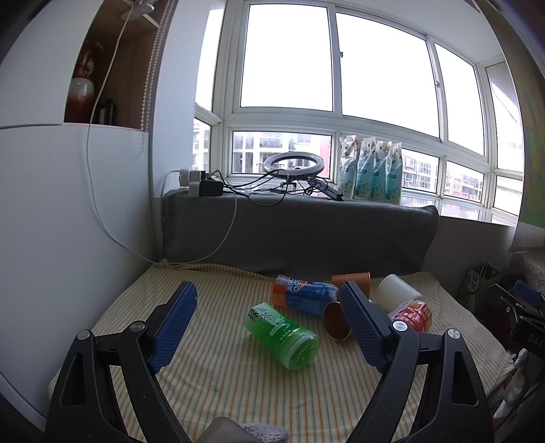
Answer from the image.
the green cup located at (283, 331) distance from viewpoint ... 26.9 cm
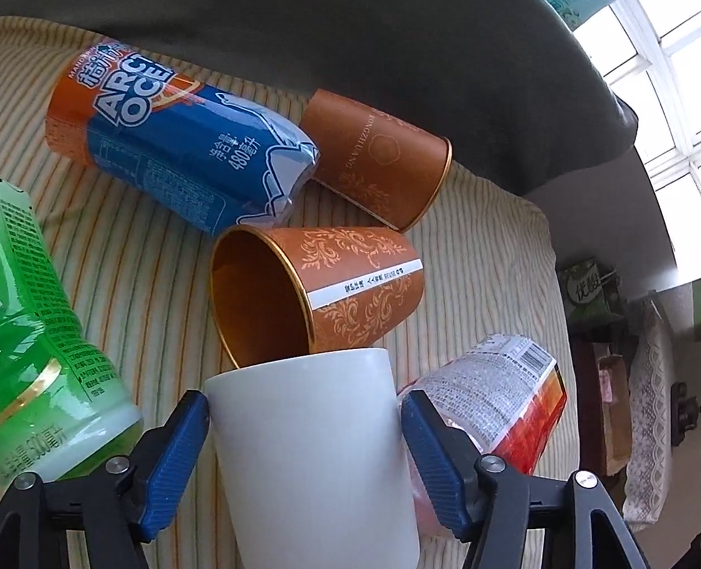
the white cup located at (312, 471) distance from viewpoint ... 8.7 cm
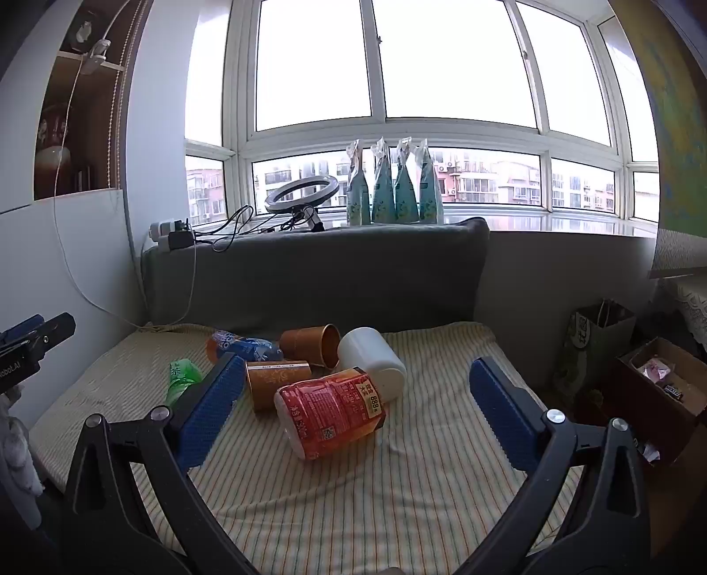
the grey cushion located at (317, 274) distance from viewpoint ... 53.7 cm
